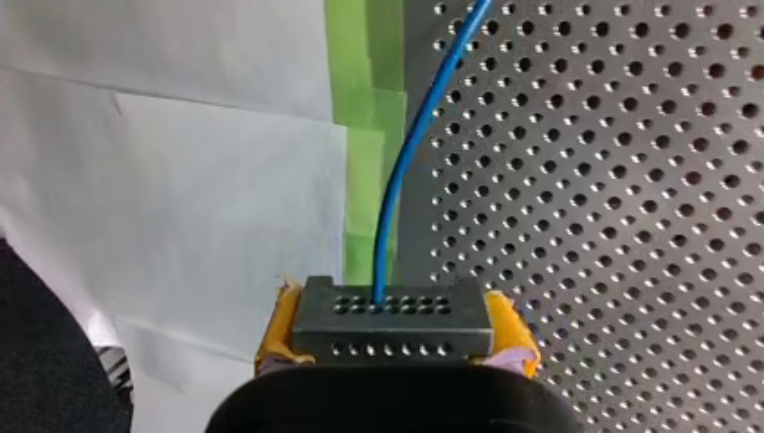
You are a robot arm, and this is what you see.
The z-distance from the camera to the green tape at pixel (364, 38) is 13 inches.
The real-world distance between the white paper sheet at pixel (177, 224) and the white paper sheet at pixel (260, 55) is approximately 7 inches.
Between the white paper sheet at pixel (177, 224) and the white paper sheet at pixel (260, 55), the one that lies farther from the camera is the white paper sheet at pixel (177, 224).
